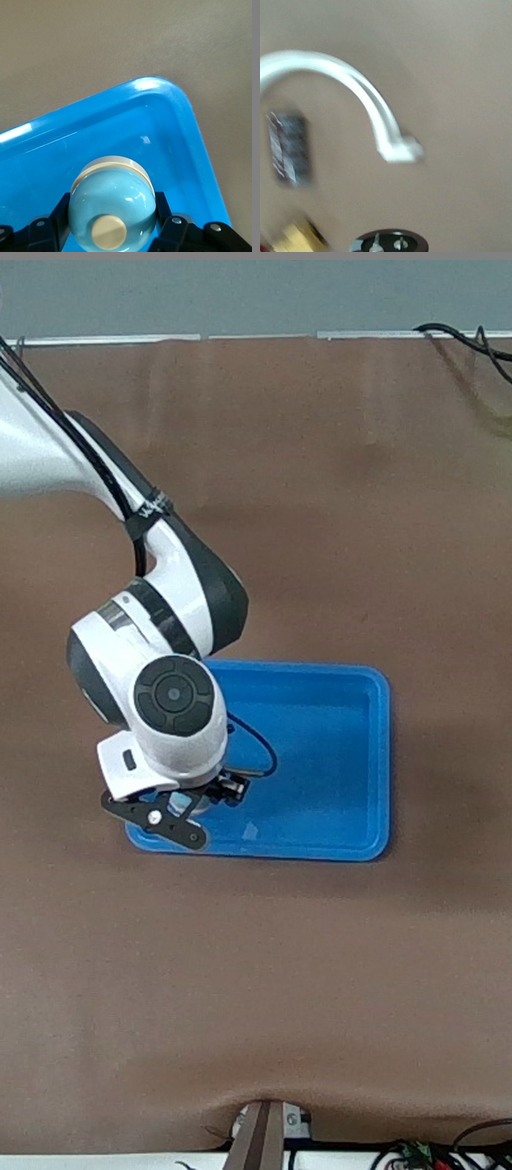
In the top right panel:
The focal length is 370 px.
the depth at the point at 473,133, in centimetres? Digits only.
30
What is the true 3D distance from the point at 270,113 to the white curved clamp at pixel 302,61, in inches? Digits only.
3
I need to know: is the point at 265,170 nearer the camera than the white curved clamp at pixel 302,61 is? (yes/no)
No
